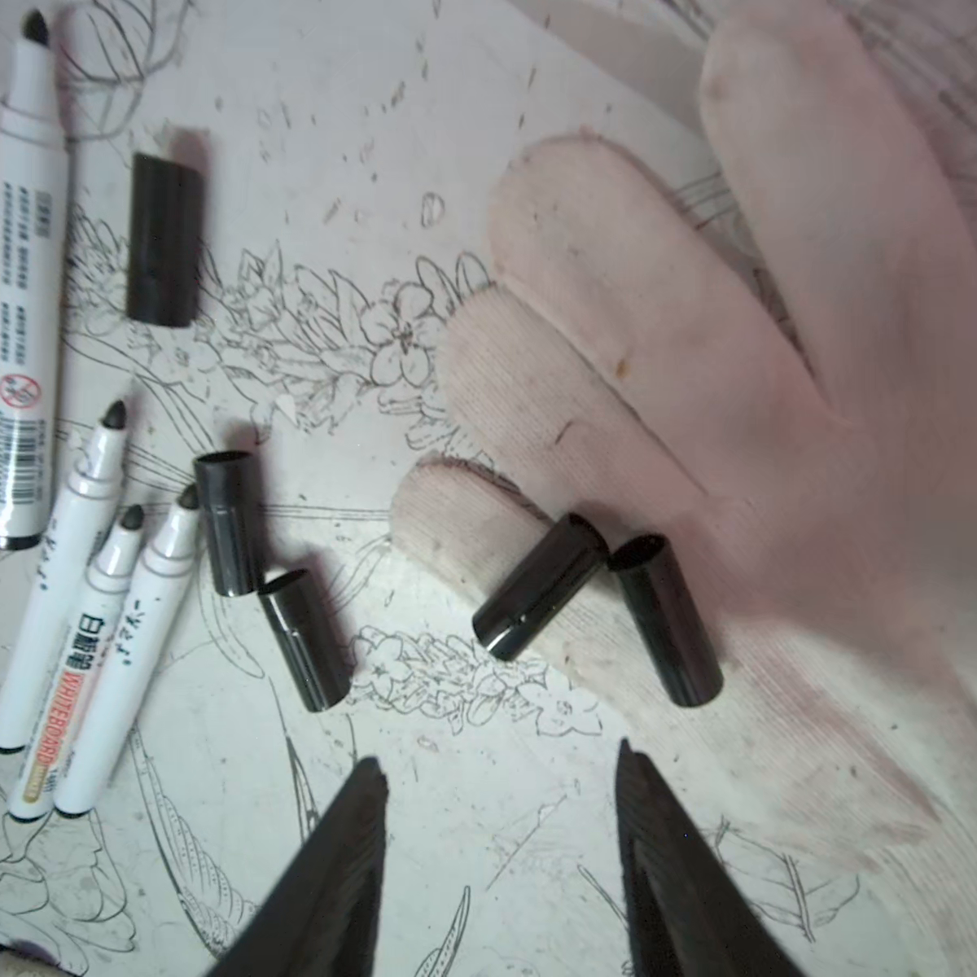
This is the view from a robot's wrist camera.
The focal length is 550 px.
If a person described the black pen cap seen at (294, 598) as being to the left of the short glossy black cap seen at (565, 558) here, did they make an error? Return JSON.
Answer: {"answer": "no"}
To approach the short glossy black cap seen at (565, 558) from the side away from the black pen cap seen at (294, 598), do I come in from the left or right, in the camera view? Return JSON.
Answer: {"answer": "right"}
